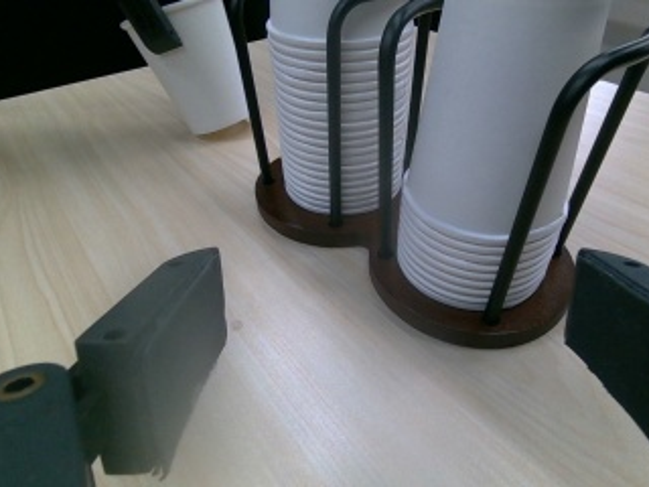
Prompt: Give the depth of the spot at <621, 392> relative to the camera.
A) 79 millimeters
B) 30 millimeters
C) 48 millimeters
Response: A

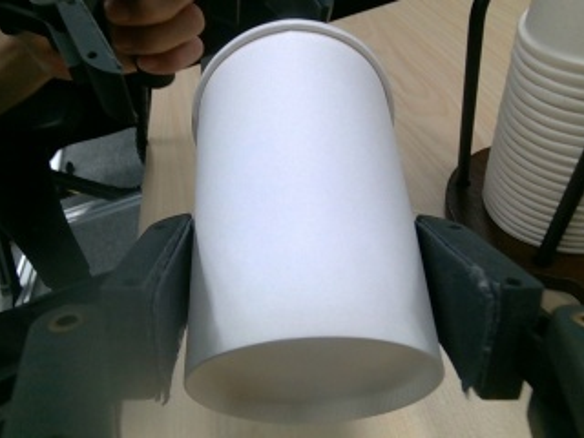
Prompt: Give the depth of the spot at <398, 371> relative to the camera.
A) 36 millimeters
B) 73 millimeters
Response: B

